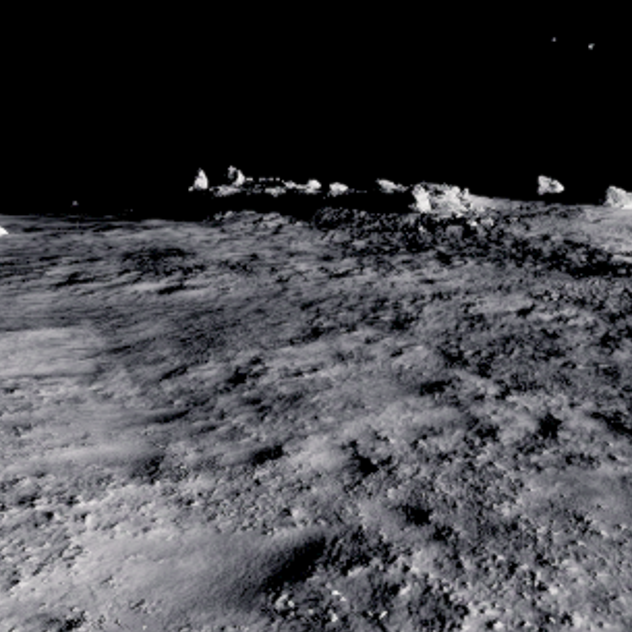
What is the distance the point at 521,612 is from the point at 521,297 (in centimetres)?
1539

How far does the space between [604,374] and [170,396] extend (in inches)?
295

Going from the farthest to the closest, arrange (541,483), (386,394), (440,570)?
(386,394) > (541,483) > (440,570)

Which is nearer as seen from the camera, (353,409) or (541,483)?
(541,483)

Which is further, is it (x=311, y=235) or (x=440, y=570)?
(x=311, y=235)

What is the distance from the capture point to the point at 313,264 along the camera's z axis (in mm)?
25100

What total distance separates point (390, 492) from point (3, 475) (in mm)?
3426

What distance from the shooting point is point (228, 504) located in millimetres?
5848

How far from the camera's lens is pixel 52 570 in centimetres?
457

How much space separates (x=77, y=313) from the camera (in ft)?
51.3

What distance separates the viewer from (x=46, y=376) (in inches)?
403

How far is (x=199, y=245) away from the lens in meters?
30.9

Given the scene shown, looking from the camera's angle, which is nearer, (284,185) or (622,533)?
(622,533)

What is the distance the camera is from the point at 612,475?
6871 mm

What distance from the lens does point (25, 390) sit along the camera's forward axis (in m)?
9.41

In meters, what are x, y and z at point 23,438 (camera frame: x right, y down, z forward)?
(-2.97, 1.27, 7.28)

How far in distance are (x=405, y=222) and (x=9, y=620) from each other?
40.0m

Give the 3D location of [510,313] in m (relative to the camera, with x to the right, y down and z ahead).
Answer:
(5.03, -0.05, 16.44)

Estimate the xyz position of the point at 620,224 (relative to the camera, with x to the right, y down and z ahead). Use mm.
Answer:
(20121, -5976, 41473)

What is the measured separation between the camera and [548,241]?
115ft

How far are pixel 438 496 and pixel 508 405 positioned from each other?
12.5 feet

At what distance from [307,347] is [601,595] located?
8.69 m

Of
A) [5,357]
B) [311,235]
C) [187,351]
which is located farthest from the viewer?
[311,235]
